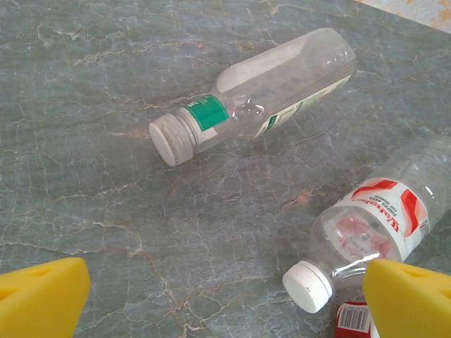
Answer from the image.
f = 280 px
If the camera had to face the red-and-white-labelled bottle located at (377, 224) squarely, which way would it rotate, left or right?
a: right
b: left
a
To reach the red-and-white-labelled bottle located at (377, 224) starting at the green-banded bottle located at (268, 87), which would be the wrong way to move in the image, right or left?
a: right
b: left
b
